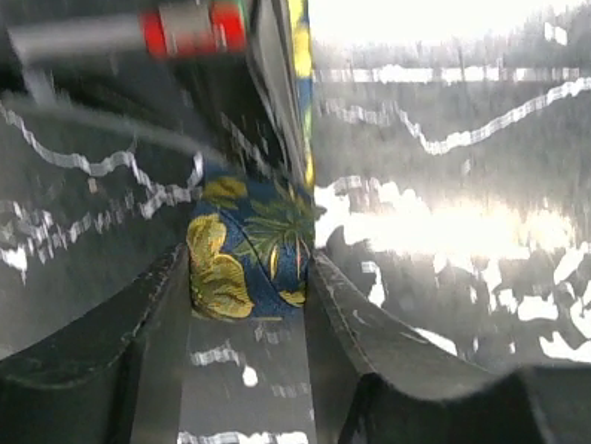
estimated depth of the surface at x=441, y=248 - 216 mm
estimated depth of the surface at x=511, y=155 - 208 mm
estimated depth of the surface at x=142, y=96 - 149 mm
estimated depth of the surface at x=429, y=122 - 203 mm
estimated depth of the surface at x=69, y=35 - 107 mm
estimated depth of the surface at x=128, y=81 - 143 mm
